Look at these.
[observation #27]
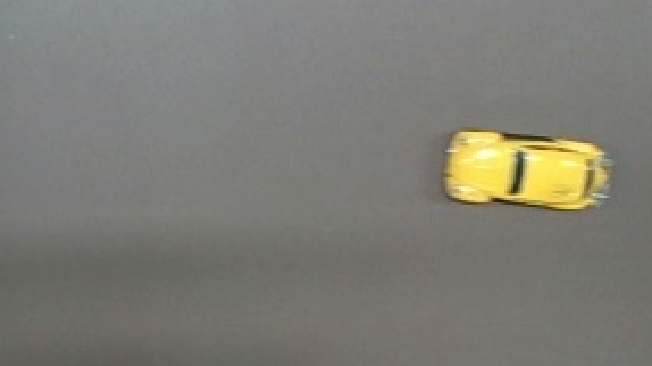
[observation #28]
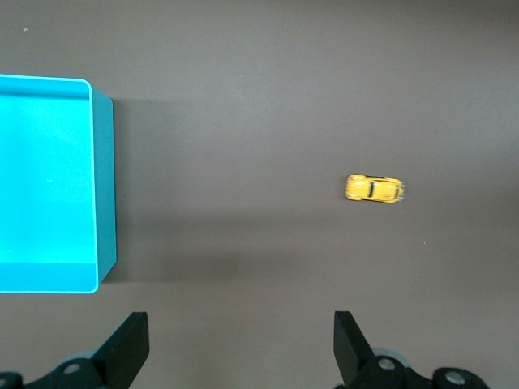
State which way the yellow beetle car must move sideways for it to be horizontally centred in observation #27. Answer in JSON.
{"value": "left"}

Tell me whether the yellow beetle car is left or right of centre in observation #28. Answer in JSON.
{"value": "right"}

